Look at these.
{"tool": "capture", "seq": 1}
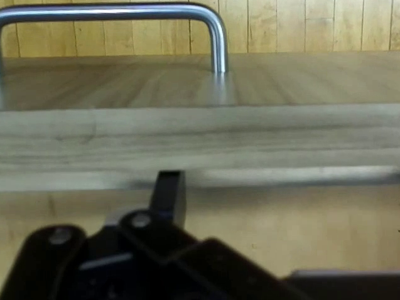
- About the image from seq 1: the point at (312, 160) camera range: 5.7 inches.
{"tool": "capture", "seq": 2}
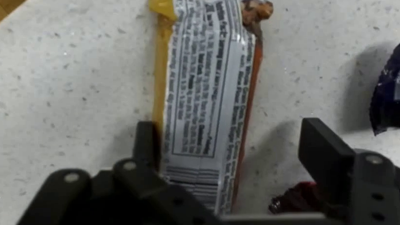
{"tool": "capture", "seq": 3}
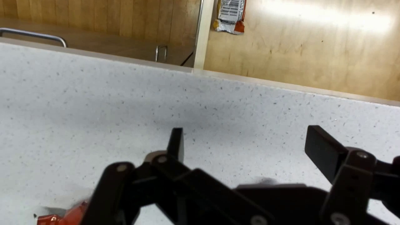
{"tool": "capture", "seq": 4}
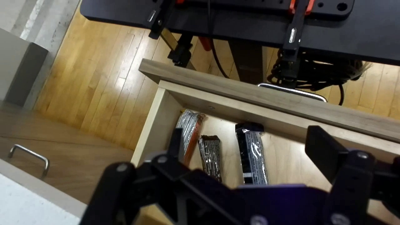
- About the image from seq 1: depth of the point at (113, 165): 5.8 inches.
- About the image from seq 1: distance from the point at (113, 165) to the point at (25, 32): 34.2 inches.
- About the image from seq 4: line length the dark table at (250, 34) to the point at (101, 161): 22.9 inches.
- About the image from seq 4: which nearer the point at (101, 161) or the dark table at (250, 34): The dark table at (250, 34).
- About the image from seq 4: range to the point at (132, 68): 52.3 inches.
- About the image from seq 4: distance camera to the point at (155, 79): 14.0 inches.
